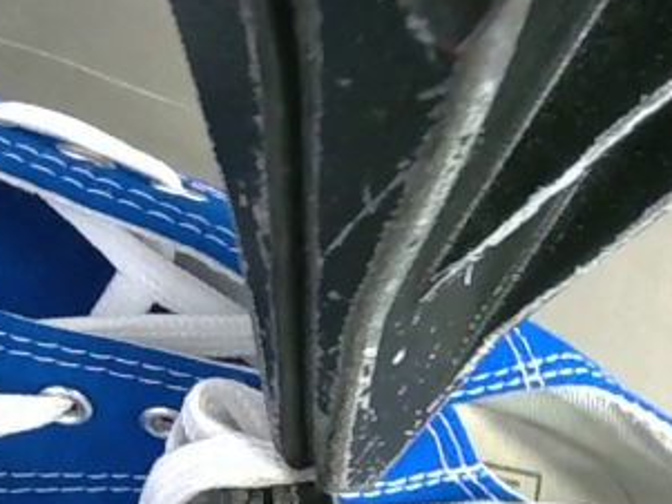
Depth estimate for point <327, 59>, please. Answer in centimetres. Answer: 6.9 cm
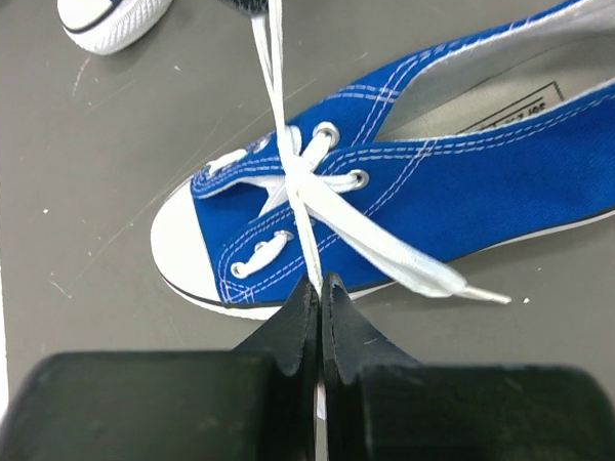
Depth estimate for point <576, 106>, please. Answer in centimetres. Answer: 10.6 cm
